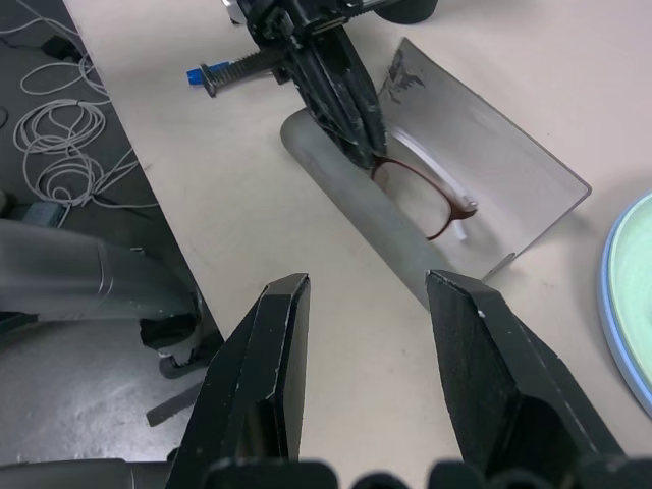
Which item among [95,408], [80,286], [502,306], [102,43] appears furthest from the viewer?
[95,408]

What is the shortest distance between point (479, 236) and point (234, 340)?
202mm

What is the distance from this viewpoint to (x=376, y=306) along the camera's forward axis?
22.8 centimetres

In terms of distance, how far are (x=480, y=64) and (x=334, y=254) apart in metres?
0.213

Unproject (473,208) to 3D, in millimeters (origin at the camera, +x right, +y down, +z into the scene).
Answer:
(93, -23, 245)

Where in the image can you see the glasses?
[427, 199]

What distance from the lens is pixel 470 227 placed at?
0.242m

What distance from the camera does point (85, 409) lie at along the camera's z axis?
0.773 m

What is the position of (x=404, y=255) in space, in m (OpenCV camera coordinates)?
(0.048, 0.006, 0.232)

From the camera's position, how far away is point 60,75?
1.118 m

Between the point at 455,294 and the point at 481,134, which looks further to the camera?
the point at 481,134

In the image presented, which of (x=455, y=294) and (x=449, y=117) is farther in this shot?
(x=449, y=117)

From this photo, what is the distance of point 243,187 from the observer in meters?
0.257

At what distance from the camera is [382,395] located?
20.4 centimetres

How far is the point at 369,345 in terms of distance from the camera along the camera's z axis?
0.217m

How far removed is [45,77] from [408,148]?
1.265 metres

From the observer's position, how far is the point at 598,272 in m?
0.235

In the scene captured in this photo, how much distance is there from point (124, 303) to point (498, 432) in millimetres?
483
